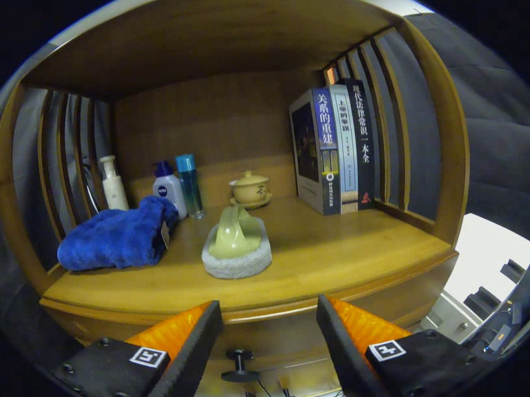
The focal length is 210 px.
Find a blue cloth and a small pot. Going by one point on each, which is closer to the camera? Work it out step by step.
Blue cloth: pixel (117, 240), depth ≈ 21.4 cm
Small pot: pixel (249, 188), depth ≈ 41.0 cm
Depths: 21.4 < 41.0
Closer: blue cloth
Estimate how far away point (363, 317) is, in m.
0.103
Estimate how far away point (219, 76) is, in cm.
38.9
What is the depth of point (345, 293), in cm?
17.0
